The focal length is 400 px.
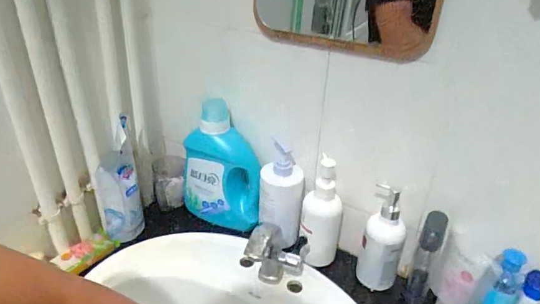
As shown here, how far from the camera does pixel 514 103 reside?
579mm

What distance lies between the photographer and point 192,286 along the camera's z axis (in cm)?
73.8

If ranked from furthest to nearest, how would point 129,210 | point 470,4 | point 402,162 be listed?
point 129,210, point 402,162, point 470,4

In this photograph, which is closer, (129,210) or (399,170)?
(399,170)

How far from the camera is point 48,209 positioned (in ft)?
2.38

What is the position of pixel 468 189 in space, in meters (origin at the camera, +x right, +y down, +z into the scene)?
(0.312, 0.058, 0.660)

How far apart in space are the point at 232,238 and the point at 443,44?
1.677 feet

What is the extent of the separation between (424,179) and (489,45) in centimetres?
23.8

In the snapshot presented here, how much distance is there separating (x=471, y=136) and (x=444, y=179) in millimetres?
83

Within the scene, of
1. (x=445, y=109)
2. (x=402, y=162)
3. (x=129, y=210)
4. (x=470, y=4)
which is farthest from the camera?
(x=129, y=210)

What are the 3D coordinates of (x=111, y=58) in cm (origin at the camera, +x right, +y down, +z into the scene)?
(-37.2, -21.7, 89.9)

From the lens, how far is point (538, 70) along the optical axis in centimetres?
53.7

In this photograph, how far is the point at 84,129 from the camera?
2.316ft

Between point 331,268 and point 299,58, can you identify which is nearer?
point 299,58

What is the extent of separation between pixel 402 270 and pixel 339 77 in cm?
38.4

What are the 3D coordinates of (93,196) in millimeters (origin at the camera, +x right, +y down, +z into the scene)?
(-345, 87, 762)

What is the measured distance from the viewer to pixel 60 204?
2.425 ft

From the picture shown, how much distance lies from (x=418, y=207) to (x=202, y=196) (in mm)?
418

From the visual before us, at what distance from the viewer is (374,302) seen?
75.3 centimetres

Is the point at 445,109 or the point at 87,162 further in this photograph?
the point at 87,162

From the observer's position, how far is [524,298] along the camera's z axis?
622 millimetres

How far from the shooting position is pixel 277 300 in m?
0.71

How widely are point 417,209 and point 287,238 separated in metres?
0.25
